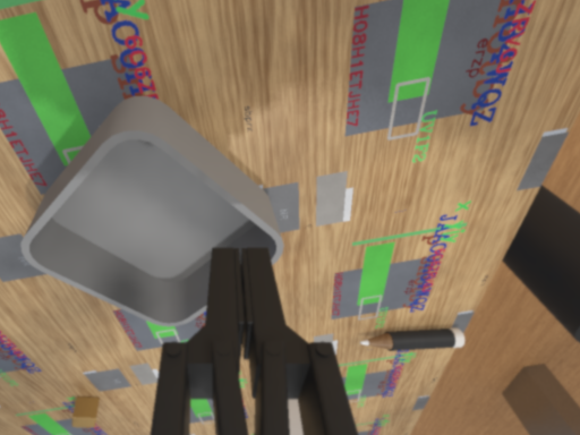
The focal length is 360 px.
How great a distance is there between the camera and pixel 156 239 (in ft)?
0.776

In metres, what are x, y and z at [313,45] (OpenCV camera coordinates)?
(0.009, -0.085, 0.189)

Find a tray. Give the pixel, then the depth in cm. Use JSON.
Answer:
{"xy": [147, 215], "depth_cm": 22.3}

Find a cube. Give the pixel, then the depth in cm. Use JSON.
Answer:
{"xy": [85, 411], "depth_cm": 34.0}

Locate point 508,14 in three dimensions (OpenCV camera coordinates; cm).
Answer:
(10.2, -9.8, 20.7)

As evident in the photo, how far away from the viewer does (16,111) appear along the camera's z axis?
0.545ft

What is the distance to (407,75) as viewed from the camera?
0.213 m

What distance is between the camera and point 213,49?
0.579 ft

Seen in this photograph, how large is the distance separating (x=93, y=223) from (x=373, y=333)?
288 millimetres

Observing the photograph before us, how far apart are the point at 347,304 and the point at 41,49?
29.4 cm

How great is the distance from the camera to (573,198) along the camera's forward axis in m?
1.753

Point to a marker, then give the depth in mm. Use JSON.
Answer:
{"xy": [417, 339], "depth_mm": 374}

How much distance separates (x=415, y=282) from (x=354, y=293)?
53 millimetres

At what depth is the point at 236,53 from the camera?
18.1cm

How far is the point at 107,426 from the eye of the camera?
0.407 m

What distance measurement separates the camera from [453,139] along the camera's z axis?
0.248 m
